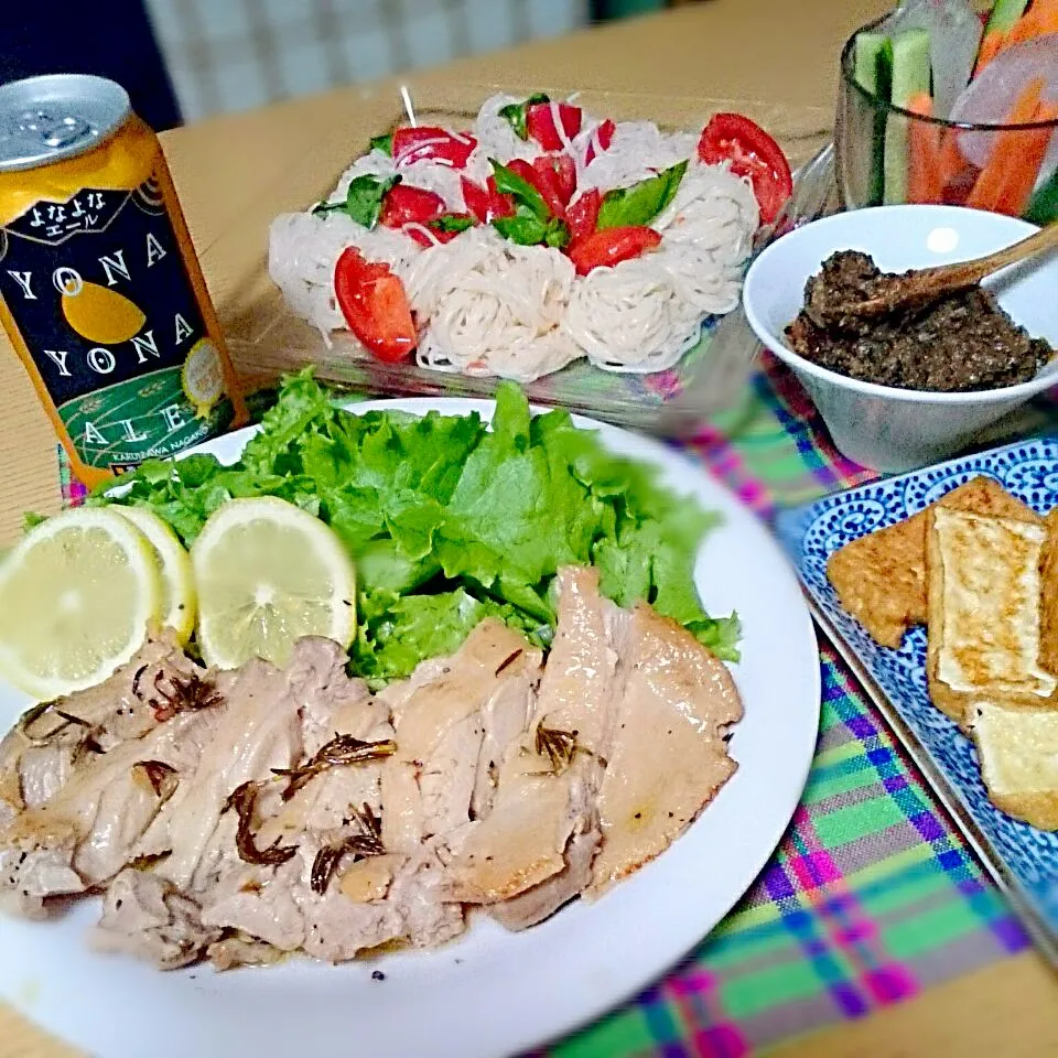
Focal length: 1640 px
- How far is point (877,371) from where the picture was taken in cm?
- Estimated at 59.1 centimeters.
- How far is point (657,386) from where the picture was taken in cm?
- Estimated at 65.8 centimeters.
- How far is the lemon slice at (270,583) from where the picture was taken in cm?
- Estimated at 56.4 centimeters.
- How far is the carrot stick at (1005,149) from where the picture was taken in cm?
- Estimated at 63.2 centimeters.
